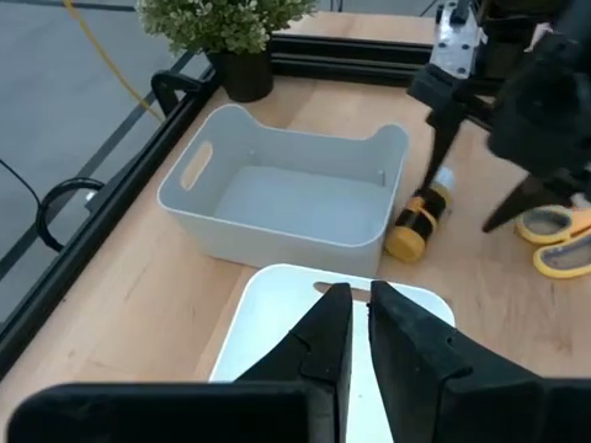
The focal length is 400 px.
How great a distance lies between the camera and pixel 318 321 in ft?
0.26

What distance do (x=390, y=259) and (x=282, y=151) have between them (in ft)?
0.53

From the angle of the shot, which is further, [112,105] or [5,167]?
[112,105]

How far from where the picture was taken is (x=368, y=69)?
0.51m

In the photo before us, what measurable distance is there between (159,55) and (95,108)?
504 mm

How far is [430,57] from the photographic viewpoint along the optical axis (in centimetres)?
51.1

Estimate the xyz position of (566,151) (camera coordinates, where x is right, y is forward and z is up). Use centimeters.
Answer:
(16.3, 22.8, 4.2)

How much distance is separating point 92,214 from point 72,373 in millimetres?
161

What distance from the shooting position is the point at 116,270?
1.323ft

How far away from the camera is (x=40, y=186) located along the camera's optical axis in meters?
1.80

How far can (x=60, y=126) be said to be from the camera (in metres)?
2.06

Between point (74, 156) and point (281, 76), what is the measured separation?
1.66 metres

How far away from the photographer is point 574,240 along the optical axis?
337mm

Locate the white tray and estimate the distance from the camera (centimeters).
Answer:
[261, 326], 29.9 centimeters

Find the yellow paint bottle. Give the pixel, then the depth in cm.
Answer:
(415, 227), 34.0 cm

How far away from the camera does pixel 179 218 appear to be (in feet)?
1.09

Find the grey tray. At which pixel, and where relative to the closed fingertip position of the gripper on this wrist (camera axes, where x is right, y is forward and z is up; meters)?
[292, 185], offset (-0.019, 0.322, 0.059)

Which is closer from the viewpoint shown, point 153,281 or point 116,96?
point 153,281

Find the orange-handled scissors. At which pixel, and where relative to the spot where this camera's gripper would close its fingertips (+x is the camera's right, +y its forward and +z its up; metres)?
(562,234), offset (0.223, 0.234, 0.009)

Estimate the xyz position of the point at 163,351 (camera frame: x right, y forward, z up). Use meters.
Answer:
(-0.112, 0.344, -0.110)

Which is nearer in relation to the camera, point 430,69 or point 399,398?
point 399,398
